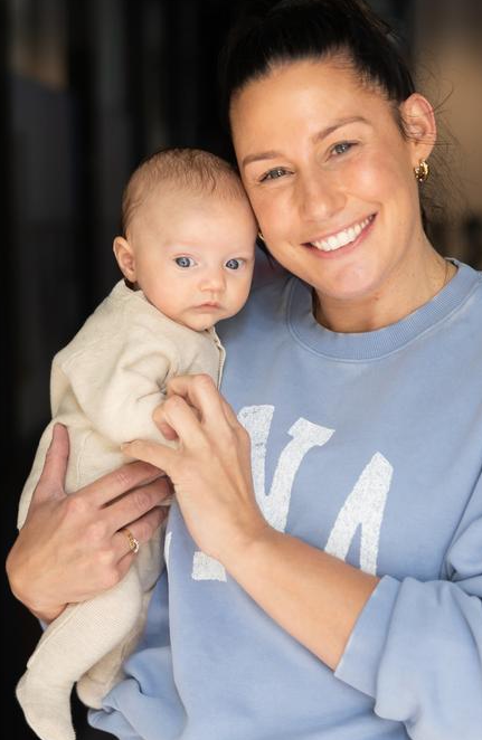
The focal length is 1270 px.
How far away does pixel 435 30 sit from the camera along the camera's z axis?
26.5ft

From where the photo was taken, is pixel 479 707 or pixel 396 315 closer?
pixel 479 707

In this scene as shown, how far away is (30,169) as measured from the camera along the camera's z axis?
11.4ft

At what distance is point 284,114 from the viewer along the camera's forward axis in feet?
4.71

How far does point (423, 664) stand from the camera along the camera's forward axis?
122 centimetres

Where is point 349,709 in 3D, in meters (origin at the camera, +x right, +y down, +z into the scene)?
(0.12, 0.36, 1.34)

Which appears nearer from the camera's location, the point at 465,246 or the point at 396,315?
the point at 396,315

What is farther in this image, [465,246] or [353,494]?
[465,246]

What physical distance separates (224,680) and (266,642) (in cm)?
6

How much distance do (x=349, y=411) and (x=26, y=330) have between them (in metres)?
2.09

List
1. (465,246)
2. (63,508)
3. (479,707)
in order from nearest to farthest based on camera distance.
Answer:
(479,707) → (63,508) → (465,246)

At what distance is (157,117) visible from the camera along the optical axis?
578 centimetres

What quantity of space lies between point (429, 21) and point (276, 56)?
7.00 meters

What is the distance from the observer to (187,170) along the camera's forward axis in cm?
155

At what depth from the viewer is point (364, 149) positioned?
1.44m

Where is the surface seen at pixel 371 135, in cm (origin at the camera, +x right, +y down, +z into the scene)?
(15, -27, 145)

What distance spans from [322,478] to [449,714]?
0.29 metres

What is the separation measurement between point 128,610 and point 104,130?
3.22 meters

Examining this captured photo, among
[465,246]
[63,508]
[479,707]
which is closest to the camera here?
[479,707]

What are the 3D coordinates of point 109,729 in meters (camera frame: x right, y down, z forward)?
(-0.16, 0.44, 1.56)

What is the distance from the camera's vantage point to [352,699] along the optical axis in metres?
1.33

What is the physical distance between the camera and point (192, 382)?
1.34 meters

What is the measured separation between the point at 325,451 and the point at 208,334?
27 centimetres
